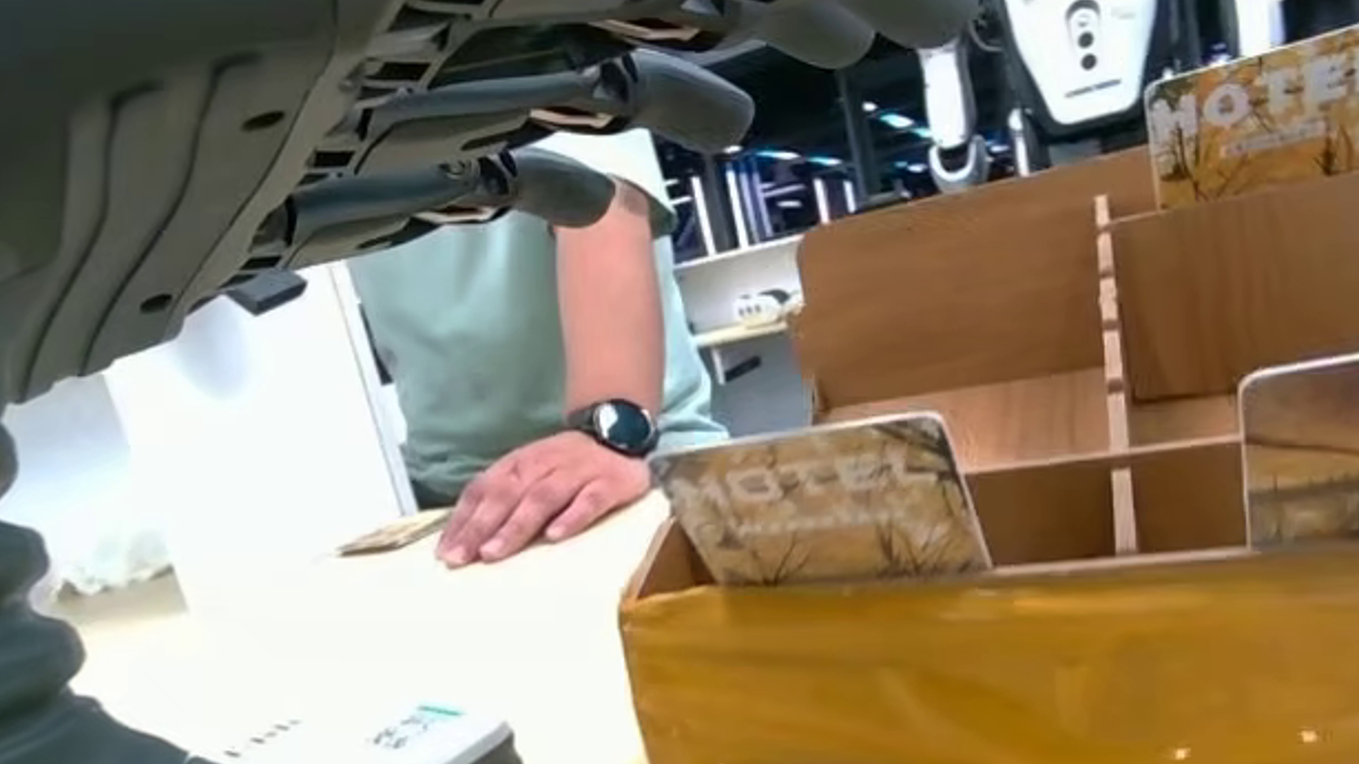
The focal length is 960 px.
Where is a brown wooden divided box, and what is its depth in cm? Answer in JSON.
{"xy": [1171, 723], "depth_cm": 15.0}
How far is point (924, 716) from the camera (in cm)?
16.6
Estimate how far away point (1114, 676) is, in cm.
15.1
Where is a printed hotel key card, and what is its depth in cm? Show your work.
Location: (1282, 116)
Edges: (1267, 55), (1294, 180)
Span in pixels = √((1294 − 1267)² + (180 − 55)²) = 128 px
True span ≈ 3.0 cm
Distance = focal length × true span ÷ span in pixels = 960 × 3.0 ÷ 128 = 22.5 cm
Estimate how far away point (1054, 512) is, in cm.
17.8
